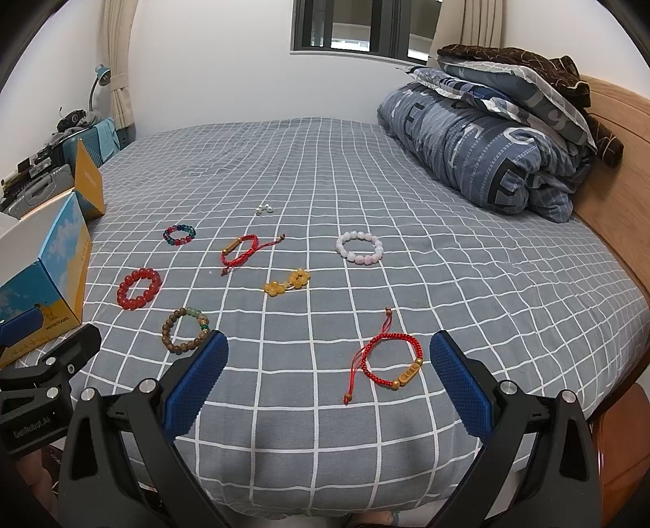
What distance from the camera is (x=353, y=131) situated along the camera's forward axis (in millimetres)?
997

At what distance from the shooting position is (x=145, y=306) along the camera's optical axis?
0.241 m

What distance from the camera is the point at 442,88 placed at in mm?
612

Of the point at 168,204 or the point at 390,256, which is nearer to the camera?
the point at 390,256

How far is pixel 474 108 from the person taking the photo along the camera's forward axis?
535 millimetres

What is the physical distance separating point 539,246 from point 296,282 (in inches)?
19.12

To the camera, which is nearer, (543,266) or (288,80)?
(543,266)

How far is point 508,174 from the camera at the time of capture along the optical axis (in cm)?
41.5

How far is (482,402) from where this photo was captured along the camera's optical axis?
0.061 meters

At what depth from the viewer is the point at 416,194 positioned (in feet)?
1.876

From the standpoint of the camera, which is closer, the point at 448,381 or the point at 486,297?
the point at 448,381

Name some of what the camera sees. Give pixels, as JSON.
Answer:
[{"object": "red cord bracelet", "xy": [392, 362]}]

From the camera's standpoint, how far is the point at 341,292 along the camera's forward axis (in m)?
0.292

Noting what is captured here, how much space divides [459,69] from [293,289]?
913 mm

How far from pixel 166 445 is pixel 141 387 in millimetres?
30

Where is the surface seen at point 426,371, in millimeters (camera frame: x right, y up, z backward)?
(88, -100, -207)

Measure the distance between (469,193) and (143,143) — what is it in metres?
1.468

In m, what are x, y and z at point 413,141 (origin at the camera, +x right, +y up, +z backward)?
(0.290, 0.438, -0.779)
